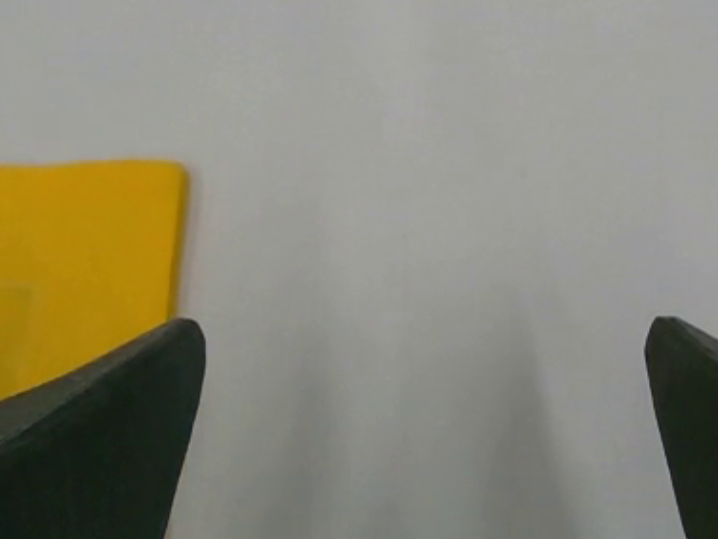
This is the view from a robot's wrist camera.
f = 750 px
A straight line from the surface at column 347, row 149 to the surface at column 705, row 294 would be 4.9 inches long.
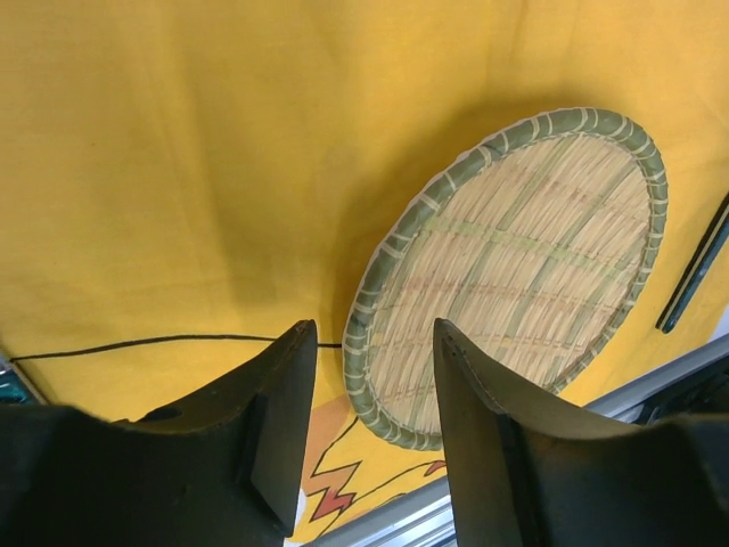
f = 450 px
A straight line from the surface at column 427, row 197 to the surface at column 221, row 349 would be 3.7 inches long.
